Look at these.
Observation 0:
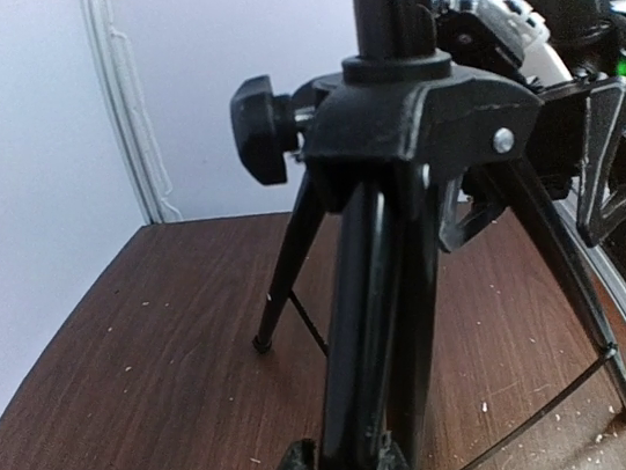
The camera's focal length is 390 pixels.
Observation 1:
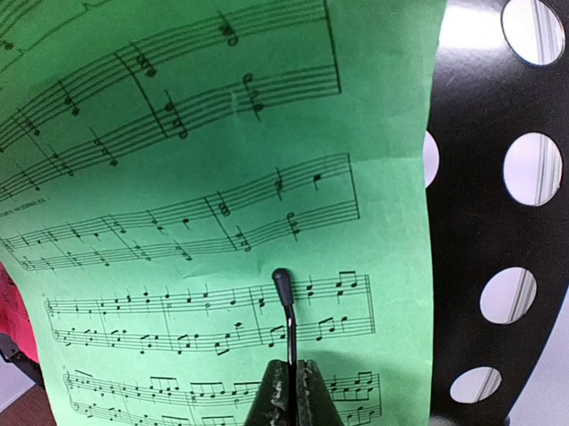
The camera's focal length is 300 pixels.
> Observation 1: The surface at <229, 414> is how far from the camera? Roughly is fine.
Depth: 10 centimeters.
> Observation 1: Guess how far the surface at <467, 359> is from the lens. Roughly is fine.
10 centimeters, roughly.
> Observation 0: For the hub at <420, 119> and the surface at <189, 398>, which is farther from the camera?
My answer is the surface at <189, 398>.
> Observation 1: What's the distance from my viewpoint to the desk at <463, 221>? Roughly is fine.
It's about 9 centimeters away.
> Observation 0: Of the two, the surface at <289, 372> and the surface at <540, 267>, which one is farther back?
The surface at <540, 267>, it's more distant.
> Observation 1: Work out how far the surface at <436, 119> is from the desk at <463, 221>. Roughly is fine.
The distance is about 3 centimeters.
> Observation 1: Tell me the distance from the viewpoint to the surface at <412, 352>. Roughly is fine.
9 centimeters.
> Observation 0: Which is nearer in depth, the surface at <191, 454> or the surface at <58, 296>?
That's the surface at <191, 454>.
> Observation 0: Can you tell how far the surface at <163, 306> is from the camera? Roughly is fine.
Its depth is about 46 centimeters.
